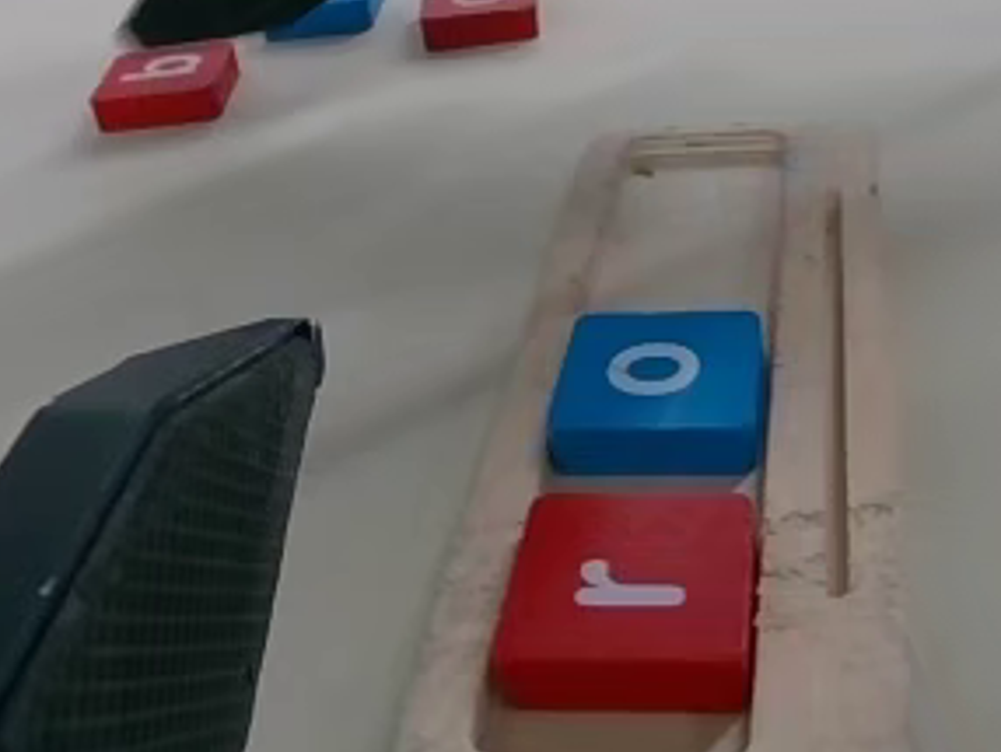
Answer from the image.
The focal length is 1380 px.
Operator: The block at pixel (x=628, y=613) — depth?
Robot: About 16.6 centimeters.
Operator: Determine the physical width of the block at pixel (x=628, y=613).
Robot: About 3.0 centimeters.
